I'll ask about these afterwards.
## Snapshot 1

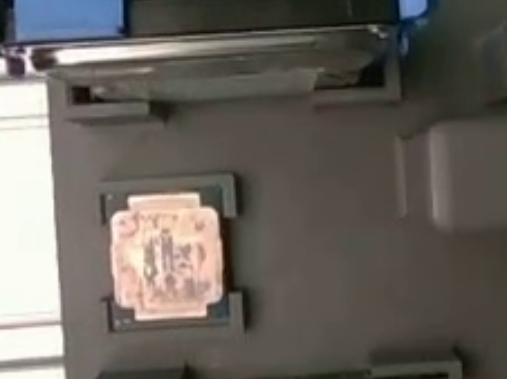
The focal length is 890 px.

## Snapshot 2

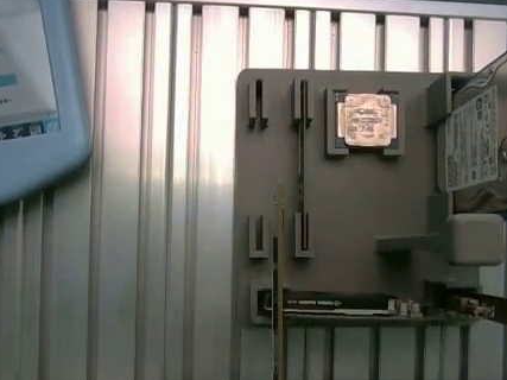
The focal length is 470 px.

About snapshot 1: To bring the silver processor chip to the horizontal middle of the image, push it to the right.
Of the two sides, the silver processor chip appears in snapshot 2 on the right.
